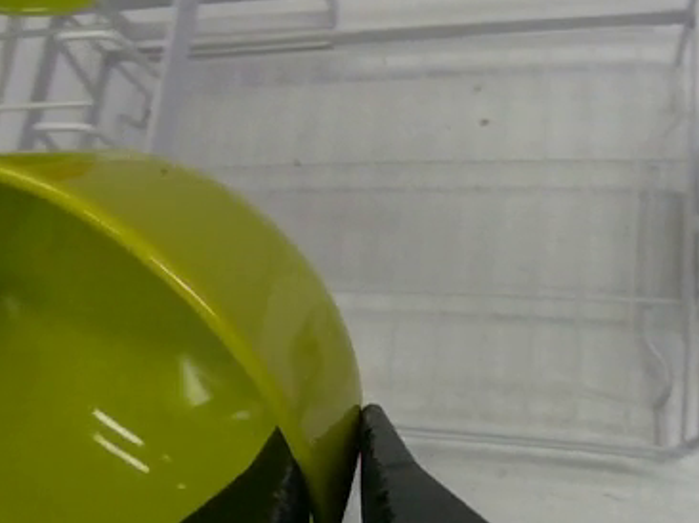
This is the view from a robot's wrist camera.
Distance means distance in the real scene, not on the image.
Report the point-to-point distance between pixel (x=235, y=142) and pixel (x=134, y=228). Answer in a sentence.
The vector from pixel (x=235, y=142) to pixel (x=134, y=228) has a length of 465 millimetres.

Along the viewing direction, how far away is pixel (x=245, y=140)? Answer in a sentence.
From the look of it, pixel (x=245, y=140) is 562 millimetres from the camera.

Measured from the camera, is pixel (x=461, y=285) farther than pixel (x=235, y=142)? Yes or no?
no

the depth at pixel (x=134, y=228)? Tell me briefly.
Pixel (x=134, y=228) appears at a camera distance of 109 millimetres.

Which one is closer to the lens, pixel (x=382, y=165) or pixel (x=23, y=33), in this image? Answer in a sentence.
Checking pixel (x=382, y=165) against pixel (x=23, y=33), the one with less depth is pixel (x=23, y=33).

